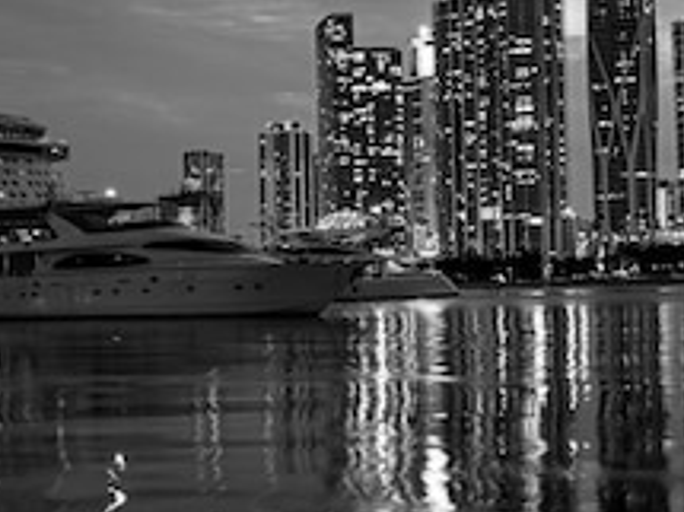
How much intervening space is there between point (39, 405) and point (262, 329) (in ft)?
115

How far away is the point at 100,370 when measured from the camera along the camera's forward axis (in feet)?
118

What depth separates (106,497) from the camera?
15.2 meters

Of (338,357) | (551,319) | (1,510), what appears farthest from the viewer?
(551,319)

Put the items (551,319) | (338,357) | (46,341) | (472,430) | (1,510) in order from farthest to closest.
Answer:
(551,319), (46,341), (338,357), (472,430), (1,510)

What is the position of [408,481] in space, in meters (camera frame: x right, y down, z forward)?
(0.62, 2.16, 16.16)

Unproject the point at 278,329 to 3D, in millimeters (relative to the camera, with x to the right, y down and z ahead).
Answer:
(-2373, 2704, 61296)

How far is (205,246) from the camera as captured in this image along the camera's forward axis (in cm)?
7682

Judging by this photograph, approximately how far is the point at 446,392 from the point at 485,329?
31948 mm

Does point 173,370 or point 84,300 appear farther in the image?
point 84,300

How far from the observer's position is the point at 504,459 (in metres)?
18.0

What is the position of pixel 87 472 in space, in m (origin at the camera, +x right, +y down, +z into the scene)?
(-2.65, 2.27, 17.16)

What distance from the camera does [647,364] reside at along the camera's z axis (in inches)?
1422

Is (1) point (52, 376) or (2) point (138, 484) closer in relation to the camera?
(2) point (138, 484)

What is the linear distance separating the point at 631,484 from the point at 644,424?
249 inches

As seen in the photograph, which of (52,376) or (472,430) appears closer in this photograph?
(472,430)

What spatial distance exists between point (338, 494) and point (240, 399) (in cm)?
1183

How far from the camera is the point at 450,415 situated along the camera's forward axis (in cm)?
2376

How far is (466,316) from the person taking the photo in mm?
78453

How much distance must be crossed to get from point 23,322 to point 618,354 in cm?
4341

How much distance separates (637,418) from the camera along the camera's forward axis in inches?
913

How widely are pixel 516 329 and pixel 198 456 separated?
41.1m

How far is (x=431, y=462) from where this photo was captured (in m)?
17.8
